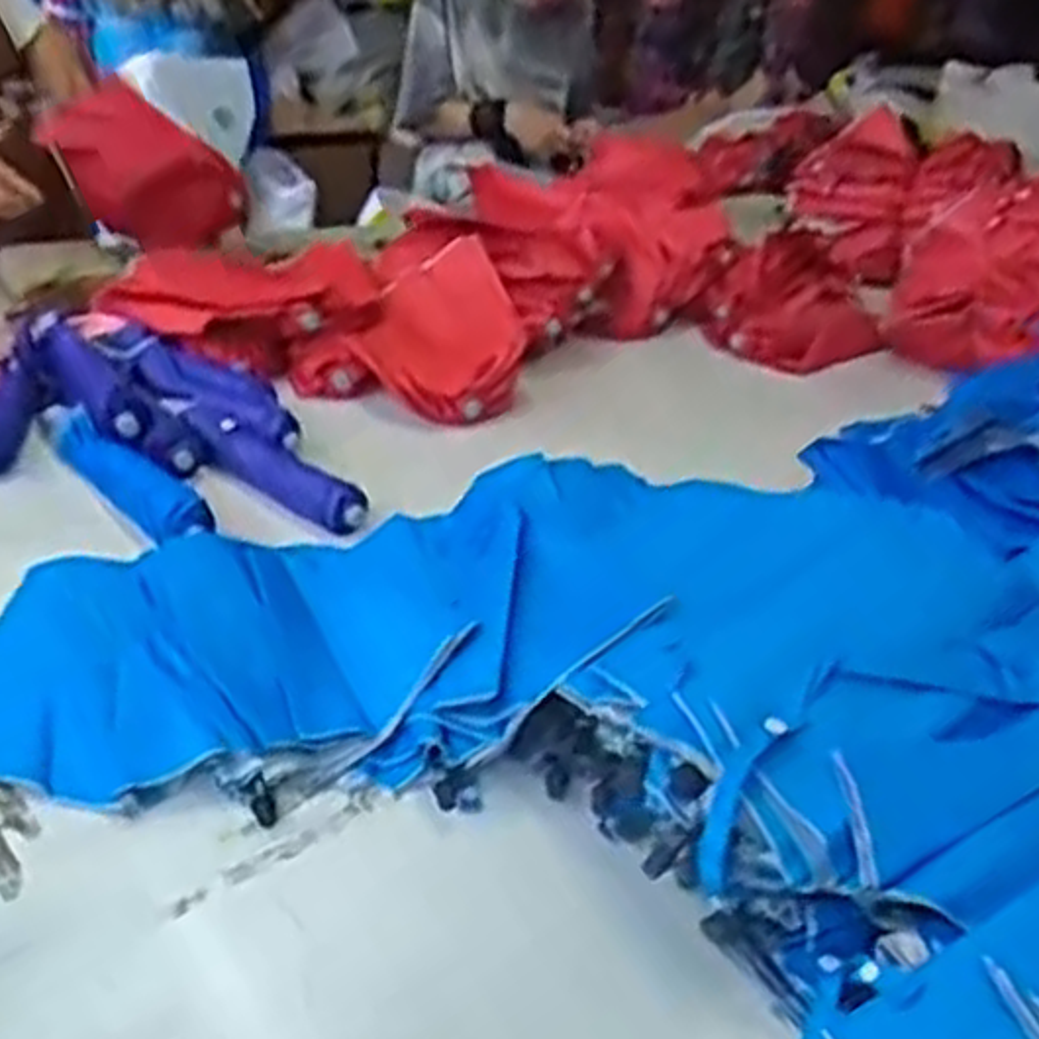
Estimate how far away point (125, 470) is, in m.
1.133
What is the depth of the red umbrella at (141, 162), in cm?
161.7
